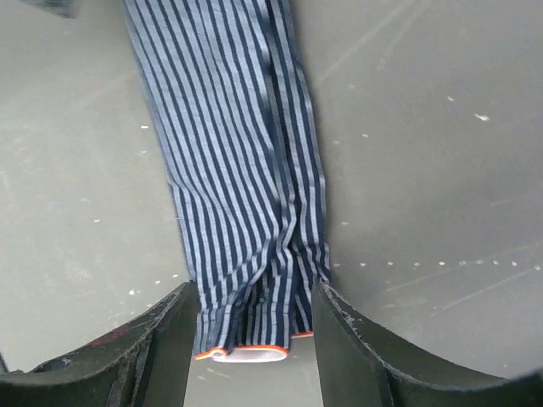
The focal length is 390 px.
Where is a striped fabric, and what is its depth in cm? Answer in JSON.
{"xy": [218, 57], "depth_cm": 21.3}
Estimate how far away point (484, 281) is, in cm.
21.6
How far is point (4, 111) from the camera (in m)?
0.274
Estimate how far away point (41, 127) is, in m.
0.269
